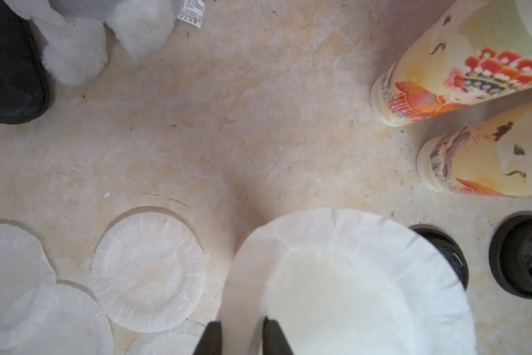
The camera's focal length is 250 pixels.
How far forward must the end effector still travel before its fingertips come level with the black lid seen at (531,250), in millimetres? 152 mm
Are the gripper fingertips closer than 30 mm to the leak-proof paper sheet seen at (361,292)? no
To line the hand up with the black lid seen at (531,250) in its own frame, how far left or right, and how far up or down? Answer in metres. right by 0.320 m / down by 0.083 m
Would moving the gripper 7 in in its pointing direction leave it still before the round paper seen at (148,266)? no
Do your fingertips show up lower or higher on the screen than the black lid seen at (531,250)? lower
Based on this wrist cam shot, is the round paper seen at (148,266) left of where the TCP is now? yes
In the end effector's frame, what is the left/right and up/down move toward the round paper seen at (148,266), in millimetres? left by 99 mm / down by 96 mm
